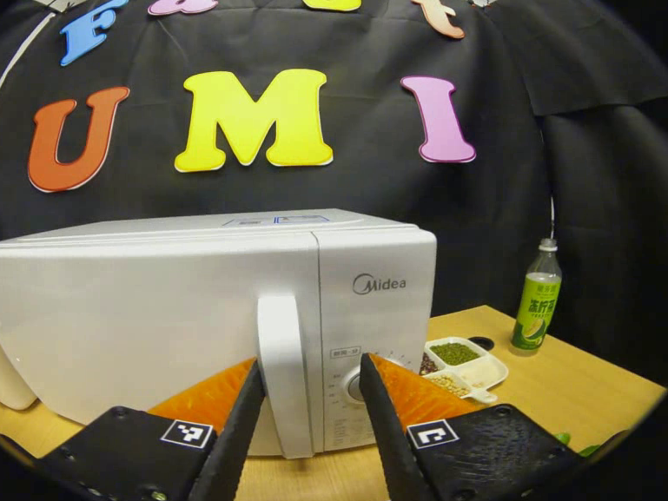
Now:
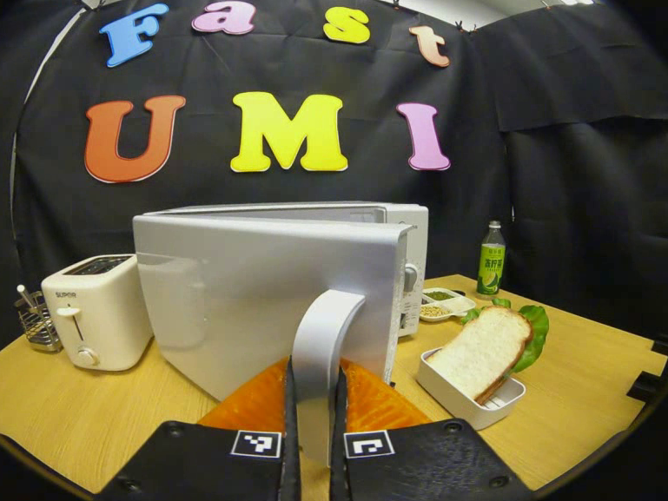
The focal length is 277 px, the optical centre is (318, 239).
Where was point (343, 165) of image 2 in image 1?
[326, 157]
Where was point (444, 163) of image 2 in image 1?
[467, 153]
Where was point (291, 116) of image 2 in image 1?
[256, 97]
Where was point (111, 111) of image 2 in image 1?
[55, 112]
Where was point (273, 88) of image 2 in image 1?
[235, 67]
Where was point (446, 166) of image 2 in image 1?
[470, 157]
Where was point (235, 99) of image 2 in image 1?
[187, 82]
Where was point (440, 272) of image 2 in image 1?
[460, 301]
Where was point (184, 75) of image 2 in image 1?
[133, 63]
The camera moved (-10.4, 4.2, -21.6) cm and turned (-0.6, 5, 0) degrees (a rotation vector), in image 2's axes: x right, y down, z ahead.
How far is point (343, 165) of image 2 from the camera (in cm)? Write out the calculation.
Match in image 1: (326, 157)
Lens distortion: too large to triangulate
Estimated depth ≈ 78.5 cm
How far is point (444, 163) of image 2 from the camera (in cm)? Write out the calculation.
Match in image 1: (467, 153)
Lens distortion: too large to triangulate
Estimated depth ≈ 83.9 cm
